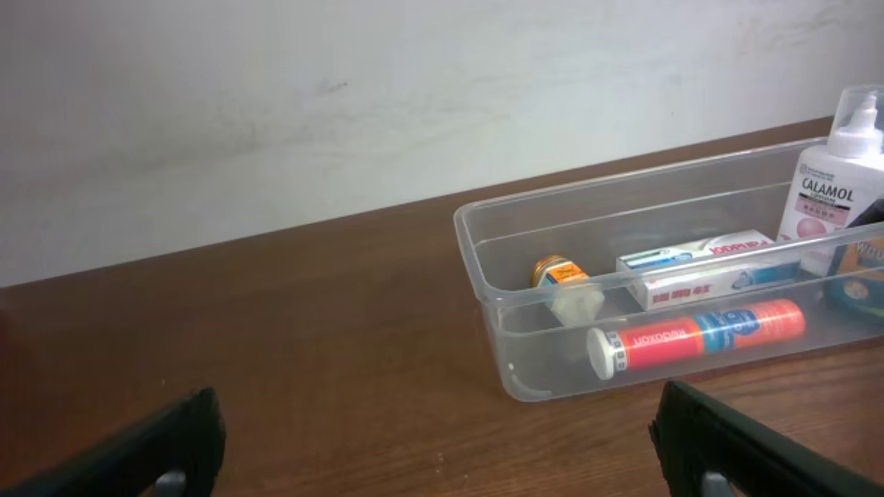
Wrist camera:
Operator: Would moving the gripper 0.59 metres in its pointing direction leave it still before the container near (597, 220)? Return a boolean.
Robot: False
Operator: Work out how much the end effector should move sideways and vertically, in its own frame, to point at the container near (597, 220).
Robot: Right by 0.126 metres, then down by 0.069 metres.
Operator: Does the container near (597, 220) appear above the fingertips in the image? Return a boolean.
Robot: True.
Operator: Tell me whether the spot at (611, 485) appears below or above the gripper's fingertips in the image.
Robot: Below.
